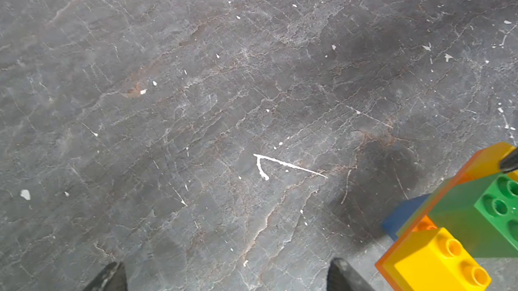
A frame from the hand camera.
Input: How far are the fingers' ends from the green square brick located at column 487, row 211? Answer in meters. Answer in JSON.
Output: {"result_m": 0.141}
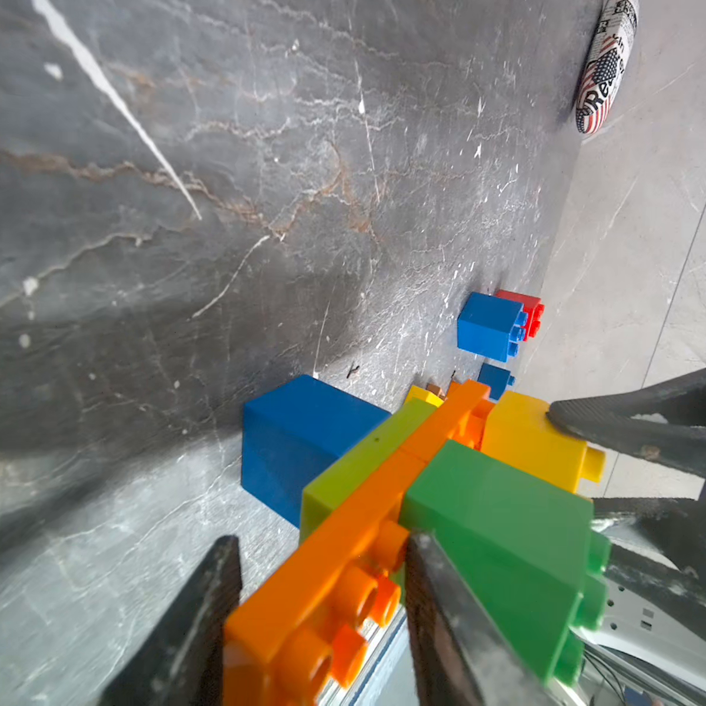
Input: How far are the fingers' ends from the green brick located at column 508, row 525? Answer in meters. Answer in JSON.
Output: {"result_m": 0.044}
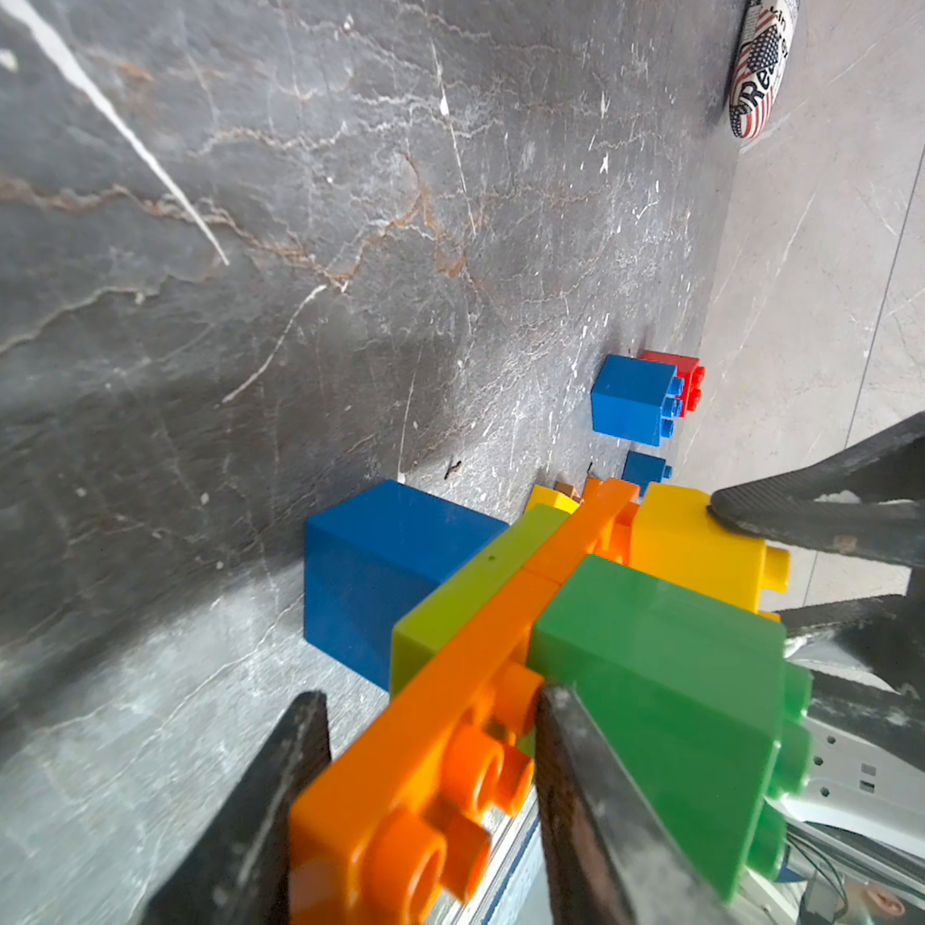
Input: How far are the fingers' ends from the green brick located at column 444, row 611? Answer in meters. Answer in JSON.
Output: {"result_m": 0.019}
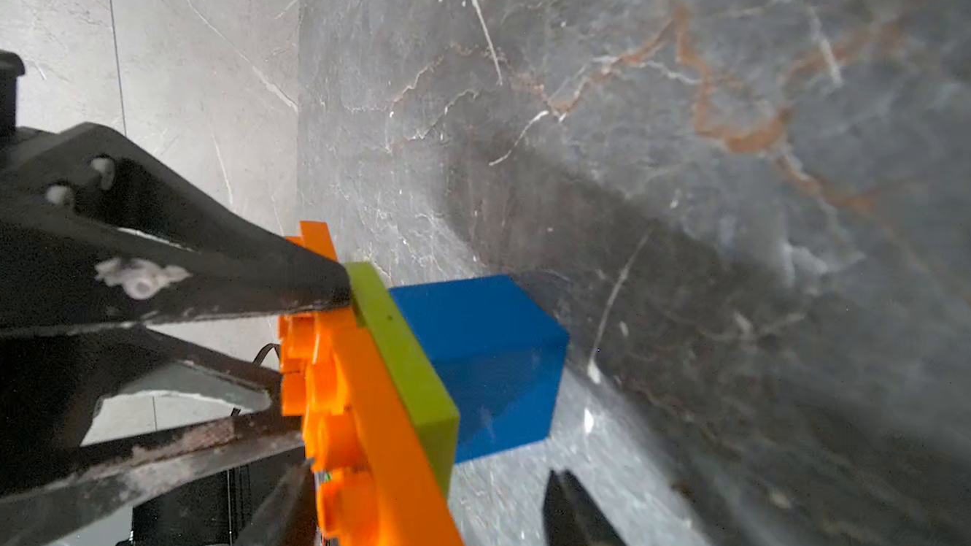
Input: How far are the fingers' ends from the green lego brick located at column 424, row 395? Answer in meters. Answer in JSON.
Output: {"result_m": 0.017}
